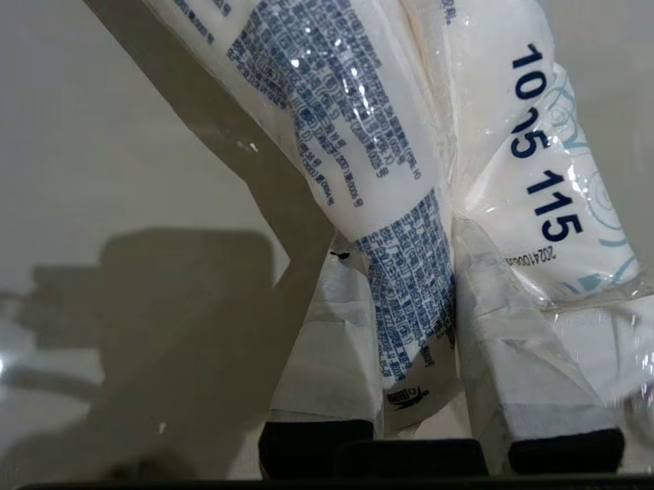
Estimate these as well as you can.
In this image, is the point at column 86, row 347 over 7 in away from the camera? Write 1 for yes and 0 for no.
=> 1
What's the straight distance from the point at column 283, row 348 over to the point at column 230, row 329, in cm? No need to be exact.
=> 4 cm
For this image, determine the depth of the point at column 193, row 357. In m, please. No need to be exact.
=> 0.34 m
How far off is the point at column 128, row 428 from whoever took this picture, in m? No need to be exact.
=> 0.33 m
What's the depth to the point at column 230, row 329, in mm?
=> 337 mm
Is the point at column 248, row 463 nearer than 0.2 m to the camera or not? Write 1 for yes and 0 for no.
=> 0
